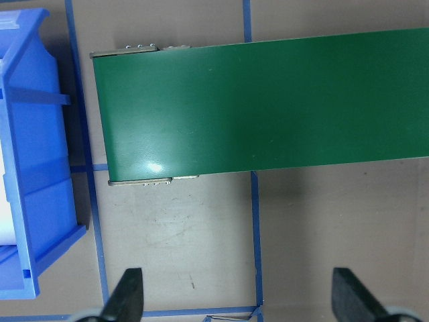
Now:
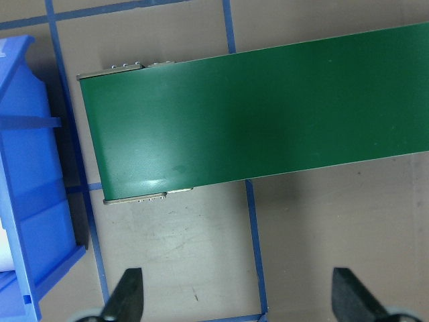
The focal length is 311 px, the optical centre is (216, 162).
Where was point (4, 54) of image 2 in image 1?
[18, 26]
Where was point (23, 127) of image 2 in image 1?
[33, 101]
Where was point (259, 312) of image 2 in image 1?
[254, 304]
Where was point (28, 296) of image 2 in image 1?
[28, 271]
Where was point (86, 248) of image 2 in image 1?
[87, 228]
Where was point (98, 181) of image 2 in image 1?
[103, 162]
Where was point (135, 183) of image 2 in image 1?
[141, 166]
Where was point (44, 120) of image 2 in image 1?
[53, 96]
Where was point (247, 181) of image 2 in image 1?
[252, 173]
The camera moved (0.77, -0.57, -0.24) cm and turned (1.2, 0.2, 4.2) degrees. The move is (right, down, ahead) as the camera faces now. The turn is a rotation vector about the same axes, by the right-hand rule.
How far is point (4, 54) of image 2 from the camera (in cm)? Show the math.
In image 1: (18, 26)
Lens distortion: small
Corrected for the turn = (18, 26) rotated by (-1.2, -0.2, -4.2) degrees = (9, 48)
Parallax in y = 48 − 54 = -6 px, too small to triangulate
Estimated depth ≈ 36.6 cm
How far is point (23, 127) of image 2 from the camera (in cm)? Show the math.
In image 1: (33, 101)
Lens distortion: small
Corrected for the turn = (33, 101) rotated by (-1.2, -0.2, -4.2) degrees = (28, 121)
Parallax in y = 121 − 127 = -6 px, too small to triangulate
Estimated depth ≈ 35.5 cm
